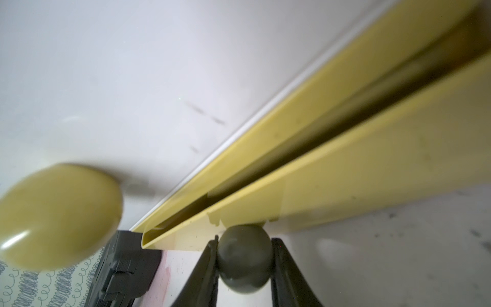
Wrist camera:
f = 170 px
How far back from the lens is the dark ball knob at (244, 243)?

Maybe 79 mm.

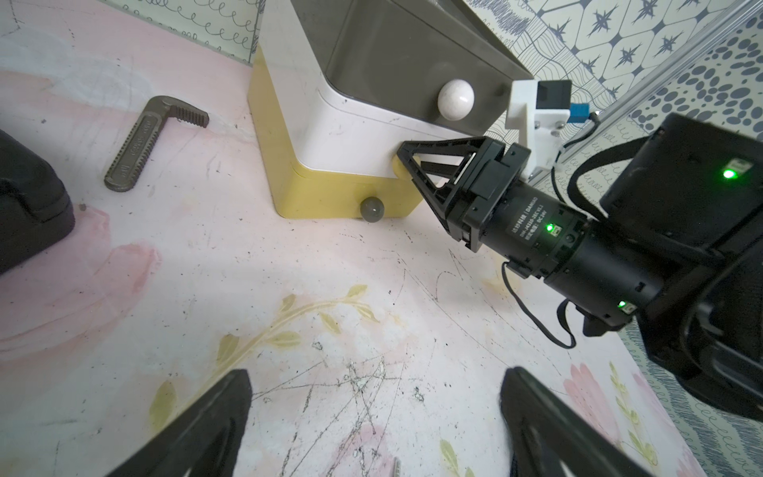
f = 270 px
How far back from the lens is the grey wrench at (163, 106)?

Maybe 273 mm.

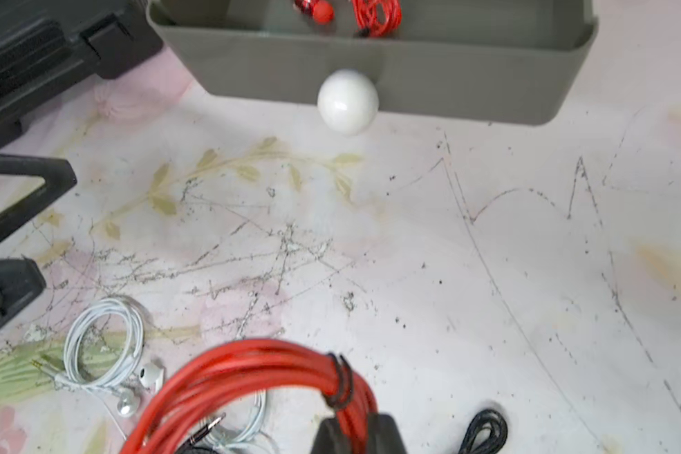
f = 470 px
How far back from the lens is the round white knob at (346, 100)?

Maybe 211 mm.

